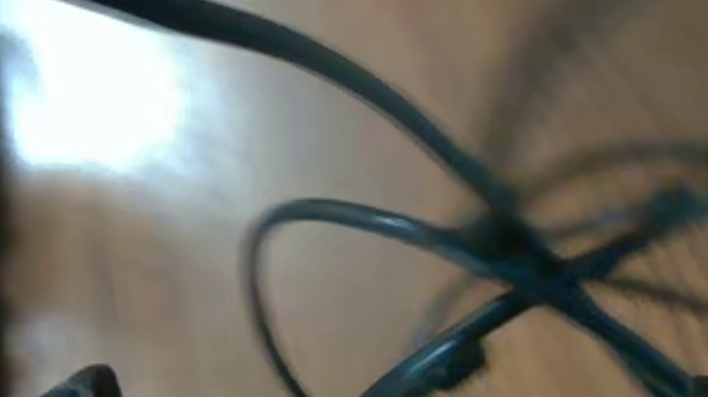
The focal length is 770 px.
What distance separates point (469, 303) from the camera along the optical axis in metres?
0.36

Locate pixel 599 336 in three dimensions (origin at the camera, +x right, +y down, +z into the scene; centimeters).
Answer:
(10.9, 6.1, 34.0)

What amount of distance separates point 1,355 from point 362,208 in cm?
20.8

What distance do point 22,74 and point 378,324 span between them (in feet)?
0.96

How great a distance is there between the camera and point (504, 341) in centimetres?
35.1

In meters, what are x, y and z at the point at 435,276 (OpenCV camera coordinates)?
(0.040, 0.037, 0.372)

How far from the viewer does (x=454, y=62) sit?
16.26 inches

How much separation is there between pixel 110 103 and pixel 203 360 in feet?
0.57

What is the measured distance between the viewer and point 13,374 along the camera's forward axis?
0.42m

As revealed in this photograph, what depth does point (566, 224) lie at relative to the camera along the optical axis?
1.190 feet

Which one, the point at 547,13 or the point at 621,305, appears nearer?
the point at 621,305

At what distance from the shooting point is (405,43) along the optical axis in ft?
1.40

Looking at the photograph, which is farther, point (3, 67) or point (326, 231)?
point (3, 67)

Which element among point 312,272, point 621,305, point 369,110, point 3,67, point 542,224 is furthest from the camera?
point 3,67

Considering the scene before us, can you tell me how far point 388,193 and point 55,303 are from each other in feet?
0.62

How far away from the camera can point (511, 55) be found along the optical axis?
0.41 meters

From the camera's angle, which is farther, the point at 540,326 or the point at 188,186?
the point at 188,186

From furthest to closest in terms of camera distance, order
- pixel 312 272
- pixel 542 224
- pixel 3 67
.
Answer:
pixel 3 67, pixel 312 272, pixel 542 224

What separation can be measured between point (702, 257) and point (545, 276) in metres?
0.07

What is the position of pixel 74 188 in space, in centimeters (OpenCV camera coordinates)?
(-15.9, -0.6, 45.4)

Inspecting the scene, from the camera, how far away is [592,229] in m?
0.36

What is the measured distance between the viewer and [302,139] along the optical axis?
423 millimetres

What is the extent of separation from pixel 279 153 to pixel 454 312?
132 mm
